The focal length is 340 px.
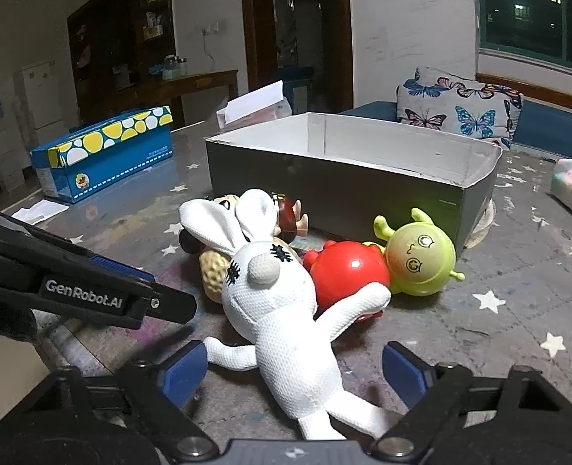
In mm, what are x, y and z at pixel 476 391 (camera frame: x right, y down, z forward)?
(53, 43, 77)

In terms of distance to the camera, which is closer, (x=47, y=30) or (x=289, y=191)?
(x=289, y=191)

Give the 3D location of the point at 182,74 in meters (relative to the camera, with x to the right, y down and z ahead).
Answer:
(-0.846, -1.308, 2.518)

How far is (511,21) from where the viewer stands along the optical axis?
1.755 meters

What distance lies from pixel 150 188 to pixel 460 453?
49.0 centimetres

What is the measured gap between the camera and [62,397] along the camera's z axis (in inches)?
2.71

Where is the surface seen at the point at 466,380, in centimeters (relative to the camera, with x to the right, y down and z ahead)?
(4.9, 4.0, 7.8)

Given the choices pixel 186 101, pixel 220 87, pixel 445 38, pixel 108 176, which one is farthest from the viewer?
pixel 186 101

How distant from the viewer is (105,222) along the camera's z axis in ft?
1.256

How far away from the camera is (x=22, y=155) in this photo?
11.113 ft

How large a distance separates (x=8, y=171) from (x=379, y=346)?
15.756 feet

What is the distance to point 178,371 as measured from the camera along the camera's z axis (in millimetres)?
103

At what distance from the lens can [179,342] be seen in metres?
0.211

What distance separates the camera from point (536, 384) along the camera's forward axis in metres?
0.068

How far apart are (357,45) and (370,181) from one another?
2090 millimetres

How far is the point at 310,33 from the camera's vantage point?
11.588 ft

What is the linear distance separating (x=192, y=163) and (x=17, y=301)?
0.489 metres

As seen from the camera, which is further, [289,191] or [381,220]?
[289,191]

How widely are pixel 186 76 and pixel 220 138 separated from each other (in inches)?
91.30

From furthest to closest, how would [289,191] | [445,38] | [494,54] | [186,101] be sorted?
1. [186,101]
2. [494,54]
3. [445,38]
4. [289,191]

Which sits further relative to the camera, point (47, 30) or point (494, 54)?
point (47, 30)

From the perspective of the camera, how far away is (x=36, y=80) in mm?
3027

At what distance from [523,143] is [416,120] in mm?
633
